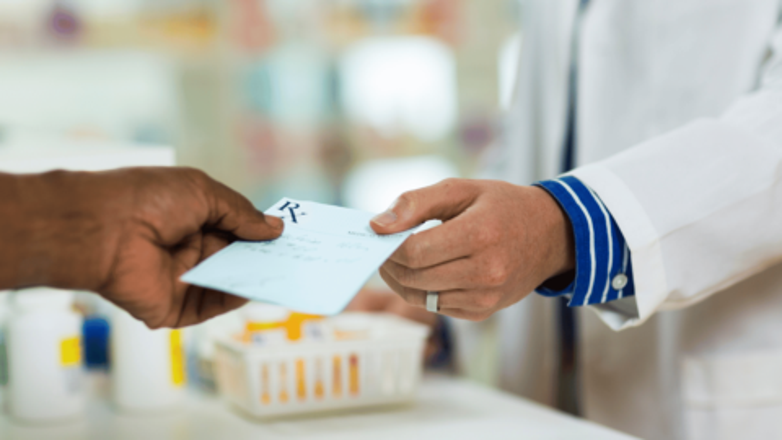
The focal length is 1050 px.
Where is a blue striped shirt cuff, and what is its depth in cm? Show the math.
Position in the image: (592, 246)
Edges: (571, 176), (606, 302)
Size in the image = sqrt((606 - 571)**2 + (302 - 176)**2) = 131 px
True size ~ 8.4 cm
Distance = focal length * true size / size in the image = 1050 * 8.4 / 131 = 67.3 cm
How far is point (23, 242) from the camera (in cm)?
57.1
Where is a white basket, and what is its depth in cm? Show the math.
Position in the image: (325, 370)
Edges: (217, 383), (421, 357)
Size in the image = sqrt((421 - 217)**2 + (383 - 357)**2) = 206 px
True size ~ 15.4 cm
Distance = focal length * true size / size in the image = 1050 * 15.4 / 206 = 78.5 cm
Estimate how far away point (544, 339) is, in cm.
94.2
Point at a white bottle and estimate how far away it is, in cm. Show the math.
Position in the image: (44, 357)
Edges: (43, 289), (46, 422)
Size in the image = sqrt((46 - 43)**2 + (422 - 289)**2) = 133 px
True size ~ 9.9 cm
Distance = focal length * true size / size in the image = 1050 * 9.9 / 133 = 78.2 cm
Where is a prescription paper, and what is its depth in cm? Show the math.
Position in the image: (302, 259)
Edges: (183, 281), (412, 232)
Size in the image = sqrt((412 - 183)**2 + (281 - 232)**2) = 234 px
True size ~ 13.5 cm
Distance = focal length * true size / size in the image = 1050 * 13.5 / 234 = 60.6 cm
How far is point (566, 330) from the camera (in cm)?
91.5
